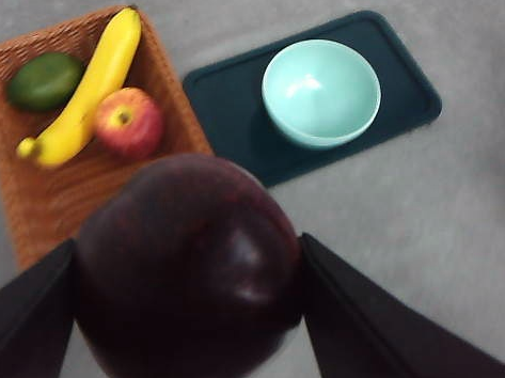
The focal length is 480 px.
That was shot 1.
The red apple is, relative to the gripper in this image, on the left.
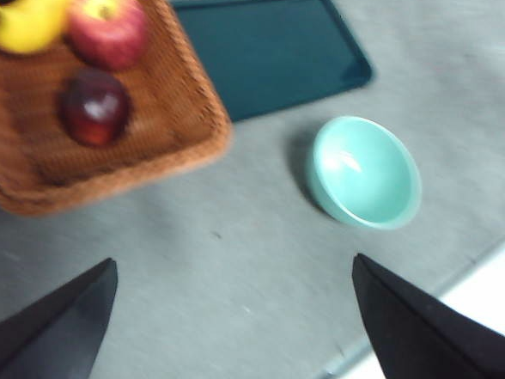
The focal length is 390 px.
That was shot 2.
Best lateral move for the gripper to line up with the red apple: left.
